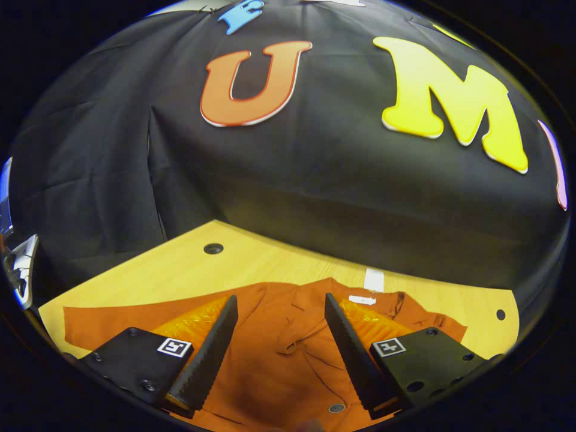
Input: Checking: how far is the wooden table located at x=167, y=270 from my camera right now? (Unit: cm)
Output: 35.3 cm or so.
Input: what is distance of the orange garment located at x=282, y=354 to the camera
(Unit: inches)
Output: Roughly 8.2 in.
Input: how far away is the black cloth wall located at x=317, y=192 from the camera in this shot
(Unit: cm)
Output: 40.4 cm, roughly.
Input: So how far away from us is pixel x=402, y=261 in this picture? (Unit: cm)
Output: About 40.1 cm from the camera.
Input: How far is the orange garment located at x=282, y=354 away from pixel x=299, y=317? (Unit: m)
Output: Looks like 0.085 m.
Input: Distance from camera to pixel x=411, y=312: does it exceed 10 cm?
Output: yes
